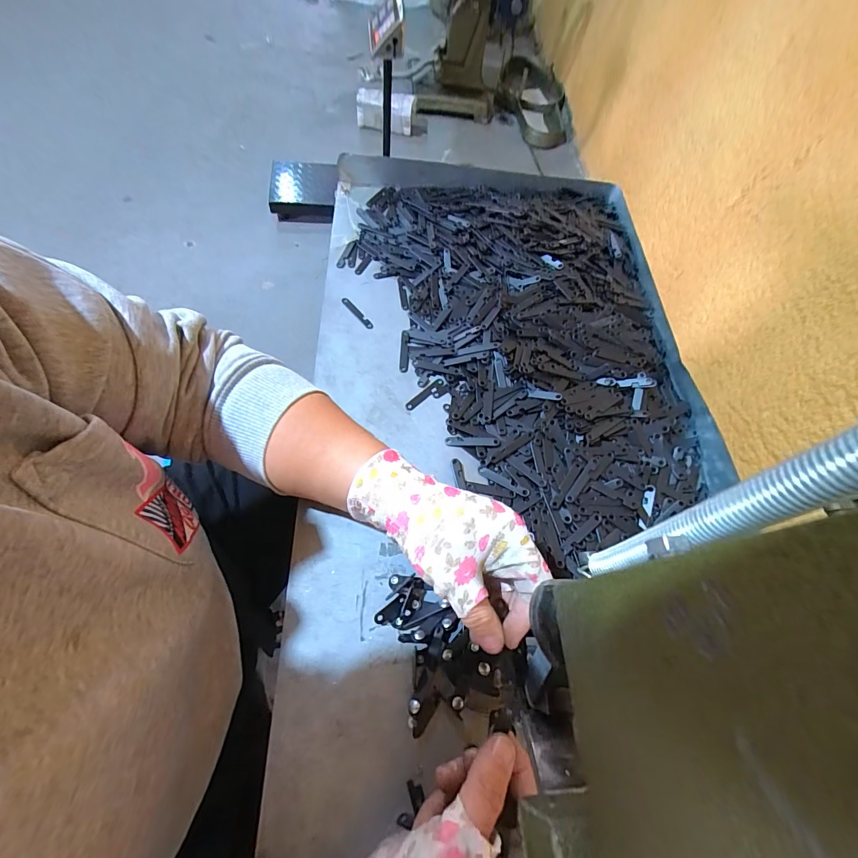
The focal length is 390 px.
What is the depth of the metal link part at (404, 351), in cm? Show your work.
Endpoints: (406, 330), (403, 373)
Physical span ≈ 4.6 cm
Apparent span = √((406 − 403)² + (373 − 330)²) = 43 px
Depth = focal length × physical span ÷ apparent span = 390 × 4.6 ÷ 43 = 41.7 cm
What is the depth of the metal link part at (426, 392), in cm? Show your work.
Endpoints: (405, 407), (446, 383)
Physical span ≈ 4.9 cm
Apparent span = √((446 − 405)² + (407 − 383)²) = 48 px
Depth = focal length × physical span ÷ apparent span = 390 × 4.9 ÷ 48 = 39.8 cm
